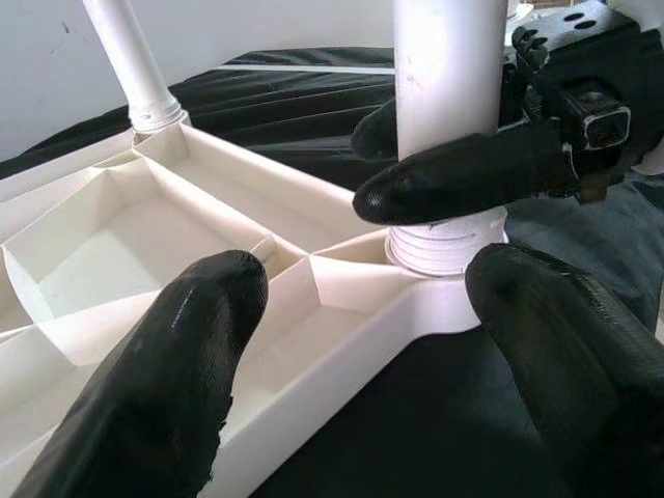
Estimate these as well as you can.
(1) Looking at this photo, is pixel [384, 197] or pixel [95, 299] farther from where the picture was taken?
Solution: Pixel [95, 299]
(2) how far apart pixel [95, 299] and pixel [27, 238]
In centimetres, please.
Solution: Approx. 8.5 cm
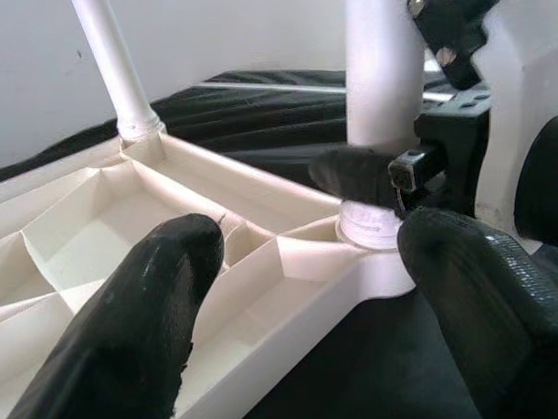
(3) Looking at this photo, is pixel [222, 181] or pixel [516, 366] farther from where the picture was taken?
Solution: Pixel [222, 181]
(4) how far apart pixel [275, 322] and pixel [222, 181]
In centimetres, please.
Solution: Approx. 16.2 cm
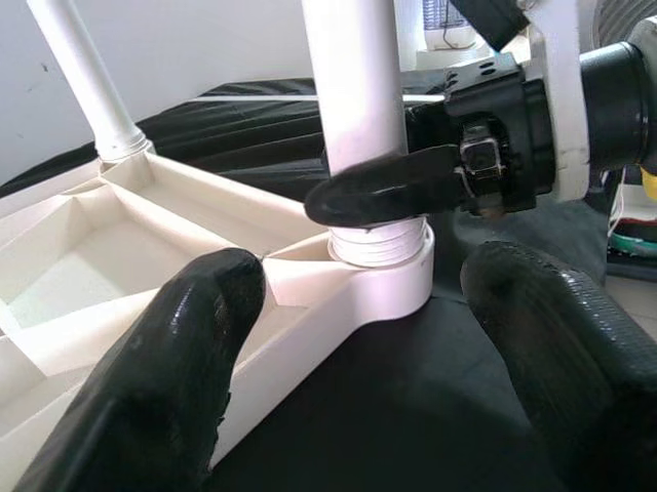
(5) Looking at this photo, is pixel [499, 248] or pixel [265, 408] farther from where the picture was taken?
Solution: Pixel [265, 408]
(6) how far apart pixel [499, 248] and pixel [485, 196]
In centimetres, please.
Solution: Approx. 8.0 cm
